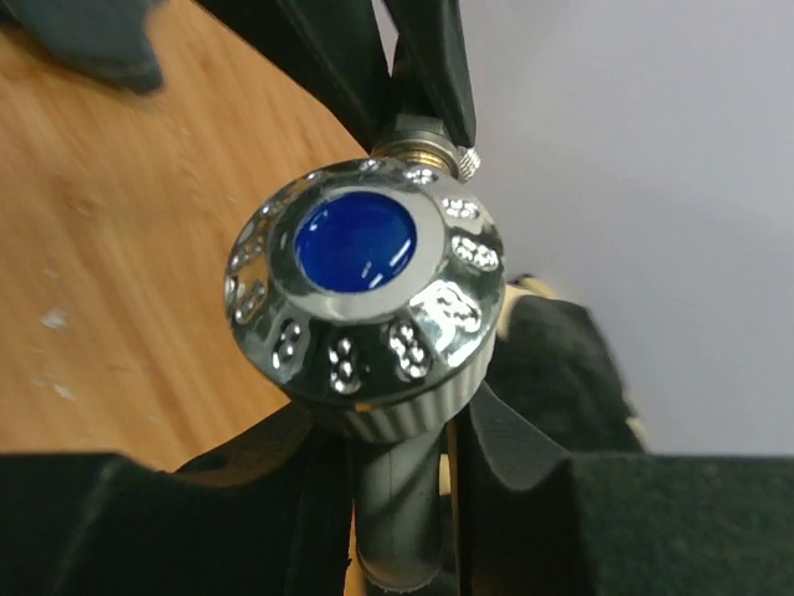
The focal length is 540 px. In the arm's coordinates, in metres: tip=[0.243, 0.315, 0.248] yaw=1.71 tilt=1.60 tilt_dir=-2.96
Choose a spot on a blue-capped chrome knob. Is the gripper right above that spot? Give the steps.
Blue-capped chrome knob: at (364, 281)
Going straight down, the gripper lands at: (1, 530)
Gap right in the picture ≈ -0.059 m (measured in the arm's xy plane; from this camera angle, the point appears right of the landing spot)
Gap up in the picture ≈ -0.036 m (measured in the arm's xy plane; from this camera angle, the point appears above the landing spot)
Picture right, in the arm's axes = (cos(yaw), sin(yaw)) = (cos(1.71), sin(1.71)) = (-0.139, 0.990)
Picture up, in the arm's axes = (-sin(yaw), cos(yaw)) = (-0.990, -0.139)
Move = gap right × picture right + gap up × picture up = -0.059 × (-0.139, 0.990) + (-0.036) × (-0.990, -0.139) = (0.044, -0.053) m
Target = tip + move = (0.243, 0.315) + (0.044, -0.053) = (0.287, 0.262) m
Length of the move = √(0.044² + (-0.053)²) = 0.069 m
Lined up (within 0.02 m)? 0.069 ≥ 0.02, so no
